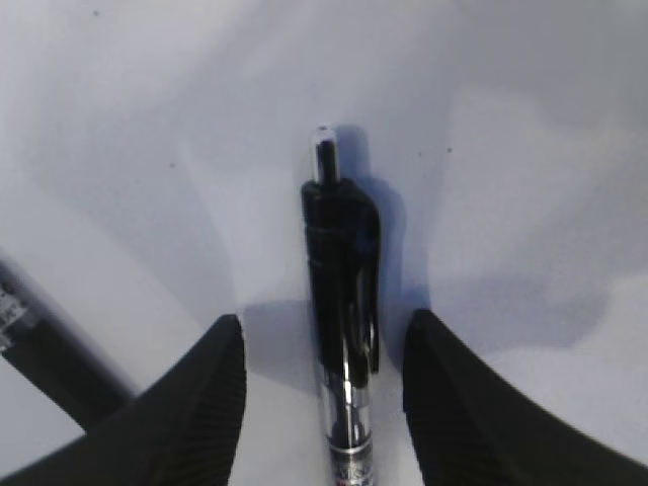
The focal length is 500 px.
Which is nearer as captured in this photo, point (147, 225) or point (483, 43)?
point (483, 43)

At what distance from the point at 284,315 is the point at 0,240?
0.228ft

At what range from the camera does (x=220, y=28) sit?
9.4 cm

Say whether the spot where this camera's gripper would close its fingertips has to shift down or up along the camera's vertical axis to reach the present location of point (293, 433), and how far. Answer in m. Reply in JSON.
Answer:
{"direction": "down", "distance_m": 0.030}

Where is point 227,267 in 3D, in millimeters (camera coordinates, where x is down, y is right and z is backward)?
(10, -23, -115)

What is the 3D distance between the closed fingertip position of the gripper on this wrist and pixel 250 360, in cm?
2.0

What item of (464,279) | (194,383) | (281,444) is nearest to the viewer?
(194,383)

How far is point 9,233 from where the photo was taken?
118 mm

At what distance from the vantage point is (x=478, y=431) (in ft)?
0.234

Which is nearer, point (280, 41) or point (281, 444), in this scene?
point (280, 41)

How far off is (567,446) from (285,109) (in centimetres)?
7.4

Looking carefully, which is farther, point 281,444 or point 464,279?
point 281,444

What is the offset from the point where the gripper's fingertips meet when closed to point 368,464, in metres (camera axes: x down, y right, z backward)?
(0.034, 0.012, -0.003)

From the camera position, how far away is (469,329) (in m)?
0.114

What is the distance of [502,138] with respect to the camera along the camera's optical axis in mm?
97

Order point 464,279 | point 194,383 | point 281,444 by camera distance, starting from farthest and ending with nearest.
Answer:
point 281,444
point 464,279
point 194,383

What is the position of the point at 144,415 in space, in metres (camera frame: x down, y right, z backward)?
(0.029, -0.027, -0.076)

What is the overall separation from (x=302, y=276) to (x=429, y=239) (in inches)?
1.17

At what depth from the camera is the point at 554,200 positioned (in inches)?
3.95

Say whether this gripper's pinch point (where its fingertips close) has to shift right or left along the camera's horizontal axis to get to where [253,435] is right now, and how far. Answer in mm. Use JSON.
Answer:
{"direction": "left", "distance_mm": 18}

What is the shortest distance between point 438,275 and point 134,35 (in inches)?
3.12

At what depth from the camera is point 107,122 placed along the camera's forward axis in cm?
10.4

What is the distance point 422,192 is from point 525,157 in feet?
0.068

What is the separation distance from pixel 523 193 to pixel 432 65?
0.104 feet

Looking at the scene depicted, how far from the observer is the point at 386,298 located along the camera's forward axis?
11.3 centimetres

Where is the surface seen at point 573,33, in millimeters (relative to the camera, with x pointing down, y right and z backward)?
(-33, 44, -88)

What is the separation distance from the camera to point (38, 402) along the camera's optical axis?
138 millimetres
